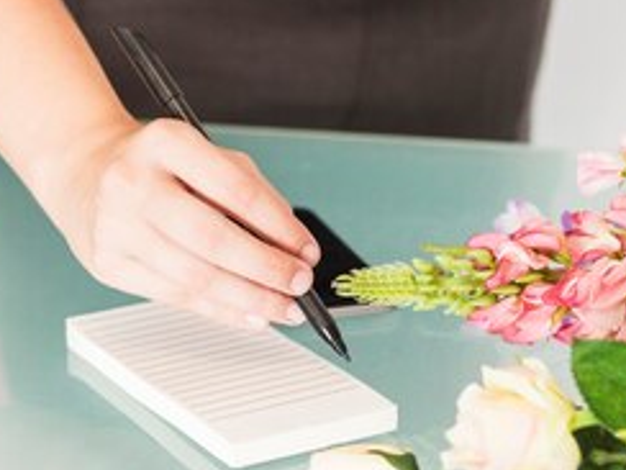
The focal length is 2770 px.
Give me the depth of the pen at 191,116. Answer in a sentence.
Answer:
It's about 1.009 m away.
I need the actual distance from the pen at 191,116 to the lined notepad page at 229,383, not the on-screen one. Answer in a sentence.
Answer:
It's about 0.101 m.
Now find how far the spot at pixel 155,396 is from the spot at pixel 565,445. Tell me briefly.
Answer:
Straight line: 0.247 m.
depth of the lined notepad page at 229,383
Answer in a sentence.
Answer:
The lined notepad page at 229,383 sits about 0.976 m away.
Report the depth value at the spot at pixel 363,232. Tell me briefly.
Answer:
About 1.130 m.
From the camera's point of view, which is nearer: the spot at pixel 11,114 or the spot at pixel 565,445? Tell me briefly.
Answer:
Closer: the spot at pixel 565,445
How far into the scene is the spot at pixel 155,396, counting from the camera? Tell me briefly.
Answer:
0.971 m or so.
